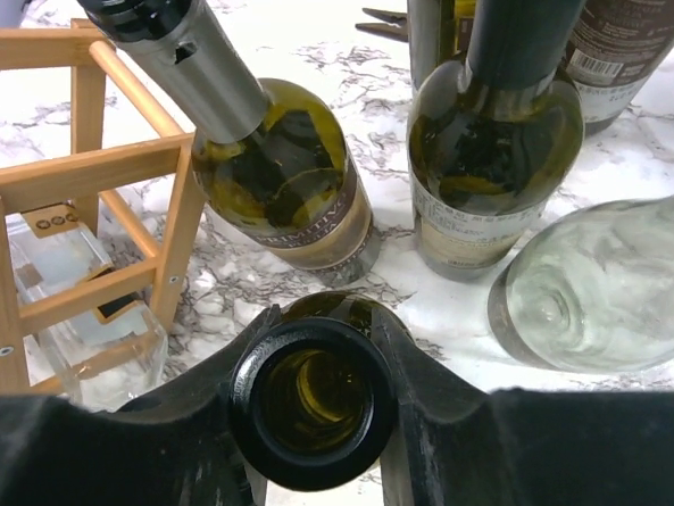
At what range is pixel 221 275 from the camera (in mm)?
405

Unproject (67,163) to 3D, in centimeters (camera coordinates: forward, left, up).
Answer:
(20.3, 12.2, 4.1)

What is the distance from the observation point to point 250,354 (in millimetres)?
93

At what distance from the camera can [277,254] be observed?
0.842ft

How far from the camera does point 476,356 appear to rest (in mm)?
346

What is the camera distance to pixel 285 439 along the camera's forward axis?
3.70 inches

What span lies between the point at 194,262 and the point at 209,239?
0.082 ft

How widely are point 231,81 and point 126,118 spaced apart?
0.375 m

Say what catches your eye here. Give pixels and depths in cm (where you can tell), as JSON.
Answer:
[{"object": "dark green wine bottle", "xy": [311, 401]}, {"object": "wine rack", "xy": [108, 169], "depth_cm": 21.8}, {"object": "clear glass bottle", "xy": [605, 282]}]

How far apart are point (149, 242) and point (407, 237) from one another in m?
0.203

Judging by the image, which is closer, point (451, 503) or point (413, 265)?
point (451, 503)

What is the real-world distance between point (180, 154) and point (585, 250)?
203mm

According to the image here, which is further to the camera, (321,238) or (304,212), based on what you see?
(321,238)

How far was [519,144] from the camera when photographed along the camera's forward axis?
0.166 metres

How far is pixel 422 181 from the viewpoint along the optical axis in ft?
0.650

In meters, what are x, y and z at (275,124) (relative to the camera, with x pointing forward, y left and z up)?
(0.179, 0.024, 0.051)

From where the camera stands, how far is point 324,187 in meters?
0.203

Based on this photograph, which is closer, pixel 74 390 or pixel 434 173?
pixel 434 173
